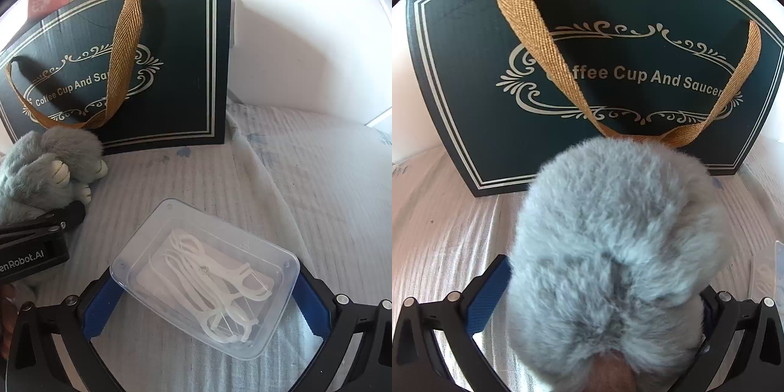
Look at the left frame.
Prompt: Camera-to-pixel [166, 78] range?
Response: 4.8 in.

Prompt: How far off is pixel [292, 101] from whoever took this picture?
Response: 9.5 in.

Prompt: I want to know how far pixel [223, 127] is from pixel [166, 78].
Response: 2.8 in.

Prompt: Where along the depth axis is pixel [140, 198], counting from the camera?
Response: 5.6 in.

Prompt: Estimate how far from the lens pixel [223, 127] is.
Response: 6.6 in.

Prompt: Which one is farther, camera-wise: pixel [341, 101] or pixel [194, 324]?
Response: Pixel [341, 101].

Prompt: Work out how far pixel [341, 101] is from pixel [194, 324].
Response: 14.9 in.

